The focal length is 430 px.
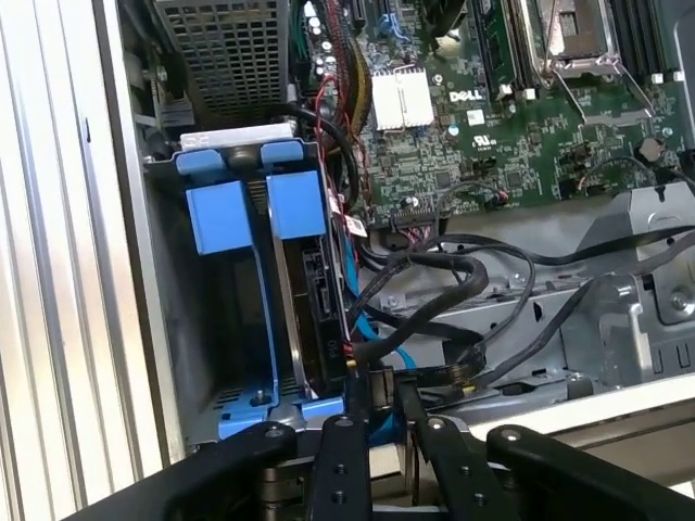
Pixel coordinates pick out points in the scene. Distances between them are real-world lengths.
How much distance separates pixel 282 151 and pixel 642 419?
18.4 centimetres

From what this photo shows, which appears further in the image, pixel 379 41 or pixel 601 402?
pixel 379 41

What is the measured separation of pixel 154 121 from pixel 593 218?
33.7cm

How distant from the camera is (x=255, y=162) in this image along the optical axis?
0.177m

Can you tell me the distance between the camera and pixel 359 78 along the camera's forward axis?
0.834 feet

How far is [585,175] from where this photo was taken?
12.96 inches

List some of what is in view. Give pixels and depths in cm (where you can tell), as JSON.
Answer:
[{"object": "disk", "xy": [317, 289], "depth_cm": 17.0}, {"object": "perforated cage", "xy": [234, 55], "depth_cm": 20.8}, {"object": "blue wire", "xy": [406, 358]}]

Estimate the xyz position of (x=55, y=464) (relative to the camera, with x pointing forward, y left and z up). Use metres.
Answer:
(0.296, 0.203, -0.138)

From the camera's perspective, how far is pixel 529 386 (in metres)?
0.230

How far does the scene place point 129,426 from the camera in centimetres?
30.5

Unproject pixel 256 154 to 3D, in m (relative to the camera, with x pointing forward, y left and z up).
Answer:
(0.175, 0.037, 0.046)

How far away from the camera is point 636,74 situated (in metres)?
0.349

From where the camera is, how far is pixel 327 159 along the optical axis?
0.870 feet

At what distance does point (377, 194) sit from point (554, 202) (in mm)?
147

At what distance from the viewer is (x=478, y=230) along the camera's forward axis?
342 millimetres

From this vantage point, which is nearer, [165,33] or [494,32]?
[165,33]

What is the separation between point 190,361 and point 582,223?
0.321 metres

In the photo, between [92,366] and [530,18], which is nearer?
[92,366]
